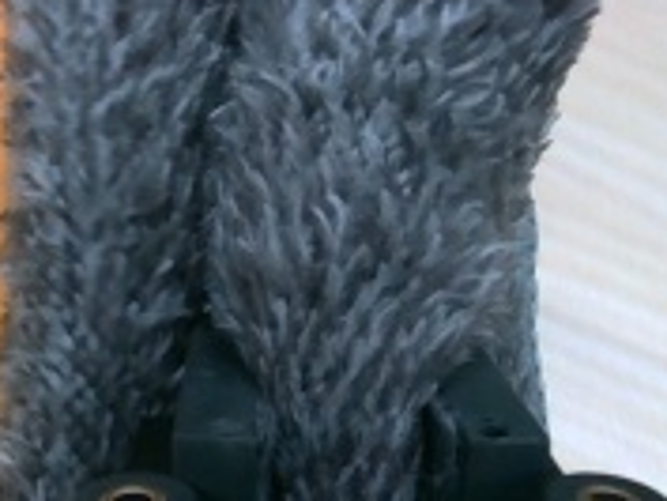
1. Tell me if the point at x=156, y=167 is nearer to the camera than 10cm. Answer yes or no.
Yes
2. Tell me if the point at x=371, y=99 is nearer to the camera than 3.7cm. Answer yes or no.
No
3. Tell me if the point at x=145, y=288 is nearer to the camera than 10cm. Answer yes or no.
Yes
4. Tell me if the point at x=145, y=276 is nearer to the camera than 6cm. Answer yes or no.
No
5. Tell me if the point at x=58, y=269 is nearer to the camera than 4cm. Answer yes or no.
No
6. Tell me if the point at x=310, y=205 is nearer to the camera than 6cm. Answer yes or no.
No
